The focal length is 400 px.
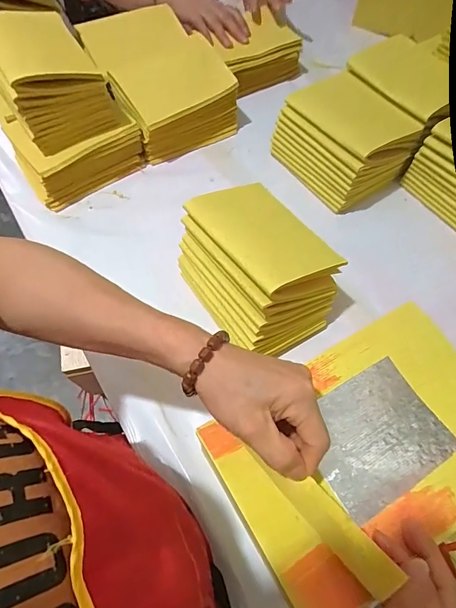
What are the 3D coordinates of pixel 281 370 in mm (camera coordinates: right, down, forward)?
(36, 44, 266)

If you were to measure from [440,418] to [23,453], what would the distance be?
0.299m

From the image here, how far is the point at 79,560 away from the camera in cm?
17.1

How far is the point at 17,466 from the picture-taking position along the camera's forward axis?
17.7cm

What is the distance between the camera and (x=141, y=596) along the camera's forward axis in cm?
19.6

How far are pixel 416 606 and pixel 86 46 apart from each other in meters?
0.814

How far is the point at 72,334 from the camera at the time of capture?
0.289 metres

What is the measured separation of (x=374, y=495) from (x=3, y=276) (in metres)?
0.313

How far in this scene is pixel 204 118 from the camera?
645mm

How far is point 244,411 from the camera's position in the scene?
0.834ft

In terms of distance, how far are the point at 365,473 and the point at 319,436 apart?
0.256 ft

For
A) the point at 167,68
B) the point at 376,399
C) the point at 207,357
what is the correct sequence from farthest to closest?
1. the point at 167,68
2. the point at 376,399
3. the point at 207,357

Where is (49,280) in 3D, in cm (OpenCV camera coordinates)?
(-13.0, -1.7, 29.4)

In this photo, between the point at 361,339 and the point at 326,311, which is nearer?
the point at 361,339

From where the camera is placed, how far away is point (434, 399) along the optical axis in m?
0.329

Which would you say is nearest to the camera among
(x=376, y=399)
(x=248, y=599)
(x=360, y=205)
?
(x=376, y=399)

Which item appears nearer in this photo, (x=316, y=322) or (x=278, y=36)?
(x=316, y=322)

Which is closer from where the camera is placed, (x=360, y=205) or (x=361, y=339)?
(x=361, y=339)

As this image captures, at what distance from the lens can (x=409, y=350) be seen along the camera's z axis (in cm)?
34.6

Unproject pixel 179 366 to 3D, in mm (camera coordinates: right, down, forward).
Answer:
(-33, 42, 270)

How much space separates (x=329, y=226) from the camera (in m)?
0.590

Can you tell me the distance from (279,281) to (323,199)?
27.3cm

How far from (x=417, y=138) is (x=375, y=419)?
1.363ft
